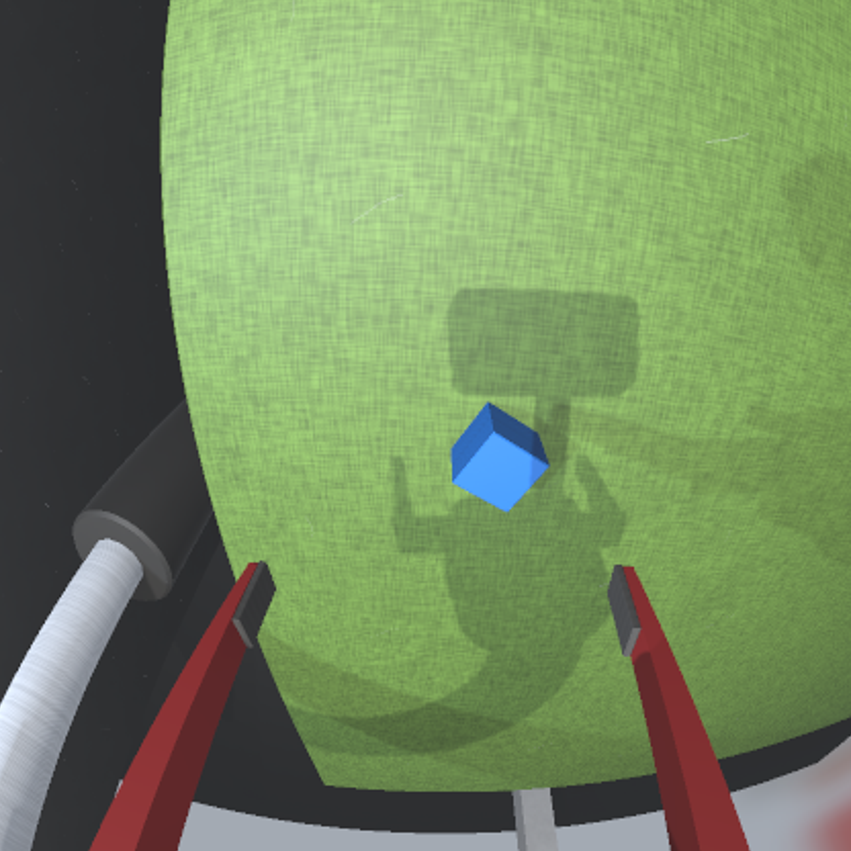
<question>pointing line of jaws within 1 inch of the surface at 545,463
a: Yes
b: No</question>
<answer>b</answer>
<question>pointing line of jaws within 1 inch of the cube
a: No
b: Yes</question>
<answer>a</answer>
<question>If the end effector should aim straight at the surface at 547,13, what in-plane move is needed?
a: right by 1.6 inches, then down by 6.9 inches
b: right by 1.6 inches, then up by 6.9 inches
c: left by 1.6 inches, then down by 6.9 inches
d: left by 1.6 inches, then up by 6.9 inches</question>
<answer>b</answer>
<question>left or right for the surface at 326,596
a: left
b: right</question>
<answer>a</answer>
